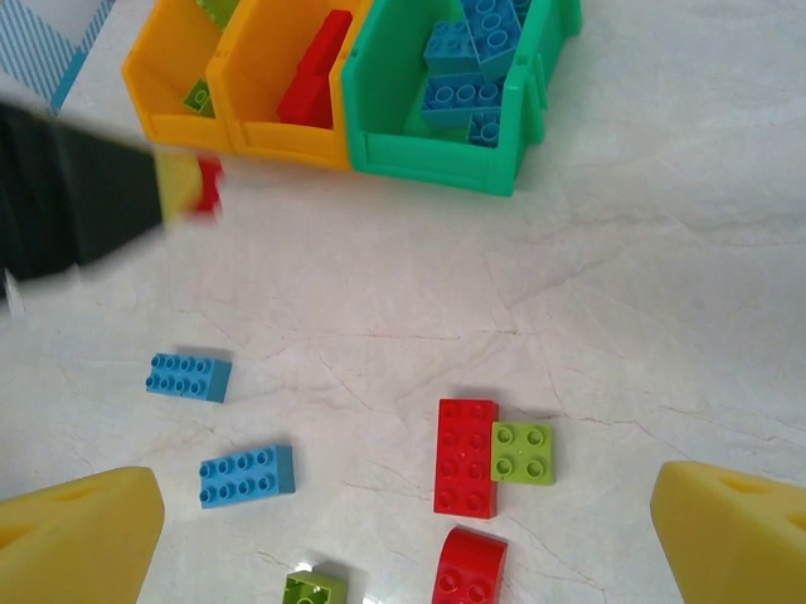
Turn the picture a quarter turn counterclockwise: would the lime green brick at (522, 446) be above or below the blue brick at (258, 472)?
above
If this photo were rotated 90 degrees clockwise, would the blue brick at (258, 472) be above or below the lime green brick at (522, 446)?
above
